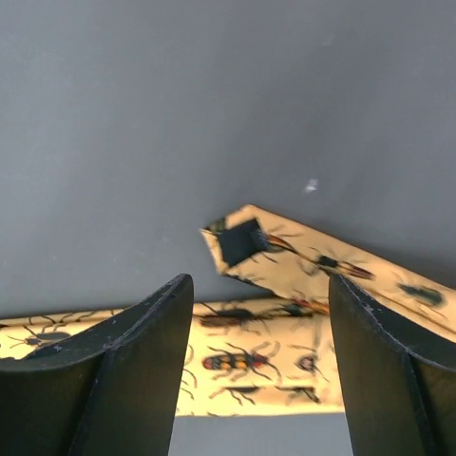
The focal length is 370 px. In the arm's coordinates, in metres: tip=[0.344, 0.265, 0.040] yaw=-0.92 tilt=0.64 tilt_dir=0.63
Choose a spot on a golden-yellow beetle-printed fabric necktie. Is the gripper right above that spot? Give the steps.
Golden-yellow beetle-printed fabric necktie: at (260, 356)
Where the gripper would land: (260, 270)
Gap right in the picture ≈ 0.001 m
Gap up in the picture ≈ -0.042 m
Picture right, in the arm's axes = (cos(yaw), sin(yaw)) = (cos(-0.92), sin(-0.92)) = (0.606, -0.796)
Picture up, in the arm's axes = (-sin(yaw), cos(yaw)) = (0.796, 0.606)
Move = gap right * picture right + gap up * picture up = 0.001 * (0.606, -0.796) + (-0.042) * (0.796, 0.606) = (-0.033, -0.026) m
New position = tip + move = (0.344, 0.265) + (-0.033, -0.026) = (0.311, 0.239) m
Distance to move = sqrt((-0.033)^2 + (-0.026)^2) = 0.042 m
Lined up (within 0.02 m)? 0.042 >= 0.02, so no
